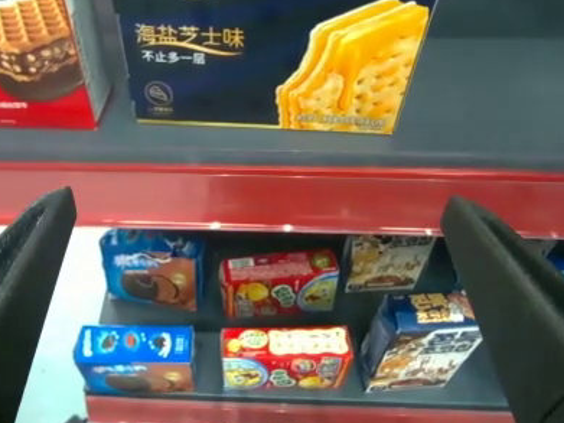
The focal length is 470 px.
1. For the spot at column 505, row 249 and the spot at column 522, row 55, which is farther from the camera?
The spot at column 522, row 55 is the farther one.
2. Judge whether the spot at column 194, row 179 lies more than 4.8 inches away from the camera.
Yes.
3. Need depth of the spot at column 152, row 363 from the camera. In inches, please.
Estimated at 19.5 inches.
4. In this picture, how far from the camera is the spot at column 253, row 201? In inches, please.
11.4 inches or so.
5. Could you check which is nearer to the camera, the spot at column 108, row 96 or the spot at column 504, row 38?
The spot at column 108, row 96 sits closer.
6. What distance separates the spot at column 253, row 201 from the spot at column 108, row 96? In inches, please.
The distance is about 4.8 inches.
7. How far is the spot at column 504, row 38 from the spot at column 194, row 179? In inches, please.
The distance is about 10.7 inches.
